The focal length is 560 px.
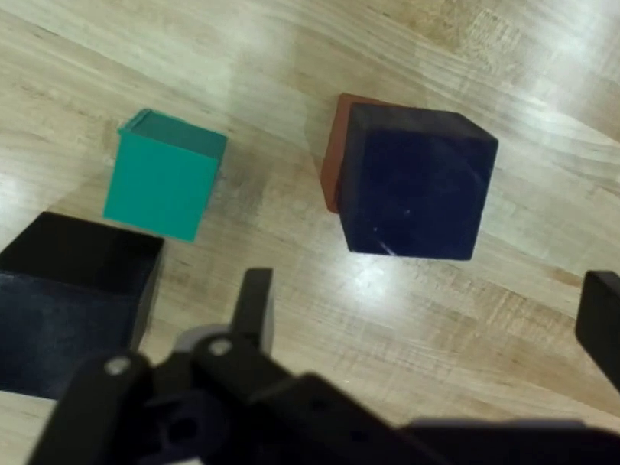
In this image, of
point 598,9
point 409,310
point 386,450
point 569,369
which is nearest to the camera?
point 386,450

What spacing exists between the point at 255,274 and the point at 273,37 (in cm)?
17.3

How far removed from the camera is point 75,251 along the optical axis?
28.0 cm

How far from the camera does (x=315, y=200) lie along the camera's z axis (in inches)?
12.34

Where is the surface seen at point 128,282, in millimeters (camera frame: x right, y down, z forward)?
(-86, 24, 268)

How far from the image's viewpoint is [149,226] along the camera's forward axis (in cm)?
26.7

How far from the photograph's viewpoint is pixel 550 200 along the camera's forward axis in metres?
0.319

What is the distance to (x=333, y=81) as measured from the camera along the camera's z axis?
28.9 centimetres

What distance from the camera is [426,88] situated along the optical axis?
0.959 ft

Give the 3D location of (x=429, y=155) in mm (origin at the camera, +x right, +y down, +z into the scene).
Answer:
(45, -29, 211)

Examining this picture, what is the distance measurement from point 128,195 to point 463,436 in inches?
8.17

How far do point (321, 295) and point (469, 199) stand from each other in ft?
0.462

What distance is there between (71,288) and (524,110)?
24.4 centimetres

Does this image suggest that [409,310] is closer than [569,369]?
Yes

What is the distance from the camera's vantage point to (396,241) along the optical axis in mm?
224

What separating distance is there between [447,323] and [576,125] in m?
0.138

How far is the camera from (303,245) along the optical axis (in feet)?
1.061

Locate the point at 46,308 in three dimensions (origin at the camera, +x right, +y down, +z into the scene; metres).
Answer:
(-0.118, 0.034, 0.255)

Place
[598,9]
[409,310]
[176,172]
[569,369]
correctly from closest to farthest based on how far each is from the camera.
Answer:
[176,172] < [598,9] < [409,310] < [569,369]

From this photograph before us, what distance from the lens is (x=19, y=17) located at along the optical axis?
0.273 metres

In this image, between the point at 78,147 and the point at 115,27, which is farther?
the point at 78,147

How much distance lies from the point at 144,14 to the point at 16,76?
2.84 inches

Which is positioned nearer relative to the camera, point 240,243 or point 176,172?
point 176,172
